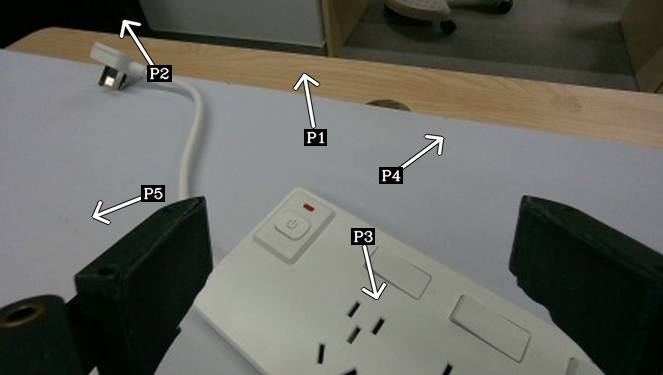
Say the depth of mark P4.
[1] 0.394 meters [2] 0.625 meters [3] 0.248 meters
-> [3]
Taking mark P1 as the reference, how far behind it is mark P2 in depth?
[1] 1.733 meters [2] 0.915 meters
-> [2]
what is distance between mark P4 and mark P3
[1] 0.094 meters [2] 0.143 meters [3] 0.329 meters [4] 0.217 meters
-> [2]
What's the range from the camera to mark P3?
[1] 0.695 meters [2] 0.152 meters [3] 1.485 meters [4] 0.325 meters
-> [2]
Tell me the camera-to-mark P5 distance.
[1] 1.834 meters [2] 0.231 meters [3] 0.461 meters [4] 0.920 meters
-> [2]
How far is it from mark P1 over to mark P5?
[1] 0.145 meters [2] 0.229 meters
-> [2]
